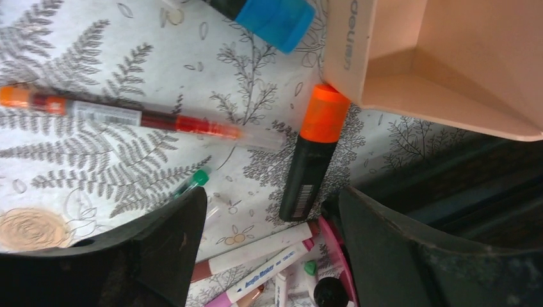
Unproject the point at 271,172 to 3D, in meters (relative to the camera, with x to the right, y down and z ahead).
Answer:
(-0.002, 0.011, 0.196)

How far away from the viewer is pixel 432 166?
0.671 feet

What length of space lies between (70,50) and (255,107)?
0.310 ft

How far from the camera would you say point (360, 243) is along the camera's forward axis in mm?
112

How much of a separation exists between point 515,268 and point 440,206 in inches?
6.31

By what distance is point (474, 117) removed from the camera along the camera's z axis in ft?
0.40

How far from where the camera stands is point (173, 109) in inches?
6.06

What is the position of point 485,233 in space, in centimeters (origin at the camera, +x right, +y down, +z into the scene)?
(11.9, 4.3, 15.5)

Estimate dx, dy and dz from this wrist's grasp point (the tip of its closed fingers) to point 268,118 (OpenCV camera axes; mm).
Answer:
(-3, -42, 23)

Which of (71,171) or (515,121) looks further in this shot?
(71,171)

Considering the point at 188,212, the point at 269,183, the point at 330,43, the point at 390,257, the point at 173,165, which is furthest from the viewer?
the point at 269,183

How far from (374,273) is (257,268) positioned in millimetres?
172

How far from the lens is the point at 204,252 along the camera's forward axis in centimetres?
22.1

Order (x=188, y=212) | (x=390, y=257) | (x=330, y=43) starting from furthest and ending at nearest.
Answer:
(x=330, y=43) > (x=188, y=212) > (x=390, y=257)

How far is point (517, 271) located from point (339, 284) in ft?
0.71

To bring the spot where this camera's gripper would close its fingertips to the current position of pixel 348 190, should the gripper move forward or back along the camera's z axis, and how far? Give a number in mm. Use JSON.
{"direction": "back", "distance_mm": 19}

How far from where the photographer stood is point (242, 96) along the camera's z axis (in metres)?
0.16

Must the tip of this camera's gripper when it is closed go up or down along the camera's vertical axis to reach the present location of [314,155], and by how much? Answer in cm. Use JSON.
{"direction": "up", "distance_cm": 1.9}

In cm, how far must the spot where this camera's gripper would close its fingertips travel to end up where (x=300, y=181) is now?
4.4

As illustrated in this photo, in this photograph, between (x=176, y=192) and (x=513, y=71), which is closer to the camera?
(x=513, y=71)

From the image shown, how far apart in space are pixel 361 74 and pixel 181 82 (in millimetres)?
92

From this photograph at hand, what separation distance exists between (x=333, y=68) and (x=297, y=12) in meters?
0.04

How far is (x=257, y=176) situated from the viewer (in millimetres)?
195

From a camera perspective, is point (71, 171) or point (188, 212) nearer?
point (188, 212)

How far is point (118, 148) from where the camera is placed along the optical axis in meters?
0.16

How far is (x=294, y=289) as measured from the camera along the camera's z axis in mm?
286

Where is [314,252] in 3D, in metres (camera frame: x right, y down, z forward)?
(0.038, 0.091, 0.261)
